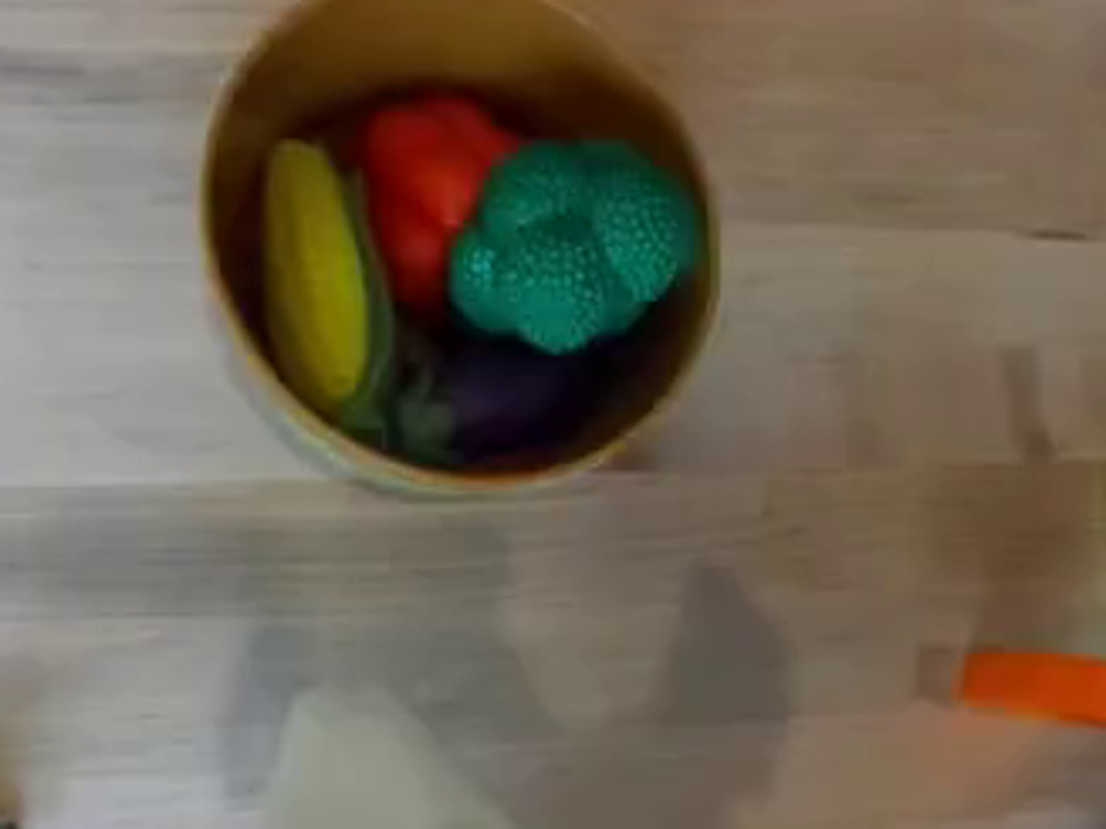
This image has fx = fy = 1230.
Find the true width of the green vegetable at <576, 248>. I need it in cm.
Just about 6.8 cm.
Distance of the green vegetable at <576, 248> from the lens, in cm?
Depth: 34.2 cm.
